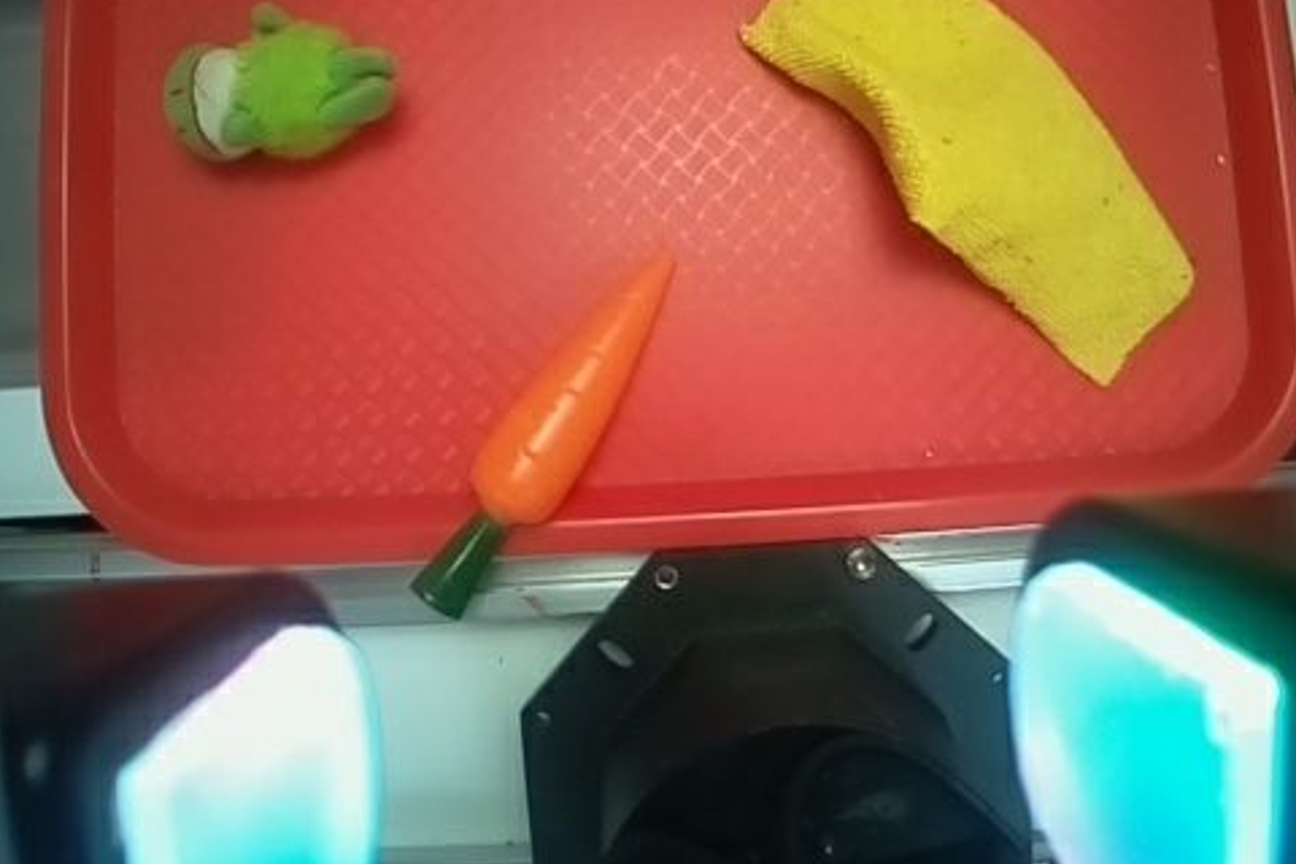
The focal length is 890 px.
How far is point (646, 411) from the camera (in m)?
0.279
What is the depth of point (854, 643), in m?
0.250
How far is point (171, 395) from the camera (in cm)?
27.6
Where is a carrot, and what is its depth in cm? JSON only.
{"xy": [576, 400], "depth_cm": 25.8}
